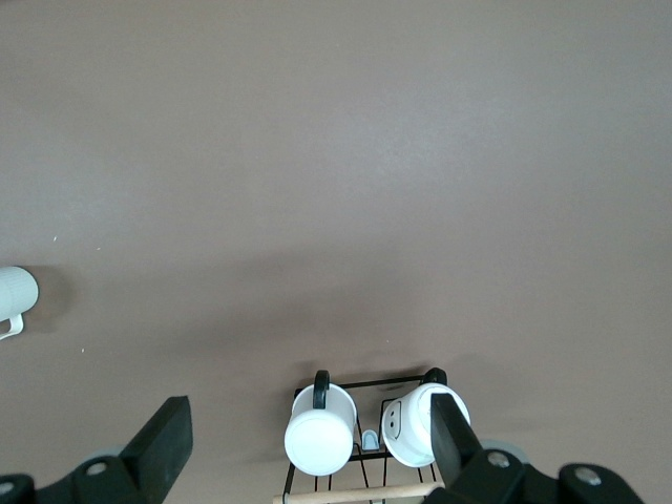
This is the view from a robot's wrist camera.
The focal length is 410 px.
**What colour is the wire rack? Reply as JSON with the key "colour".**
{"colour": "black"}

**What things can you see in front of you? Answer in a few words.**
White mugs, a black wire rack, your gripper fingers

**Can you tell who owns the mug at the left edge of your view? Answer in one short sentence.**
No, I can't tell who owns it from this photo.

**If you stretched a string from the spot at 25,330 straight to the cup near 16,295, how long would it be? Answer in a sentence.**
A straight line from the spot at 25,330 to the cup near 16,295 would be 9.3 cm long.

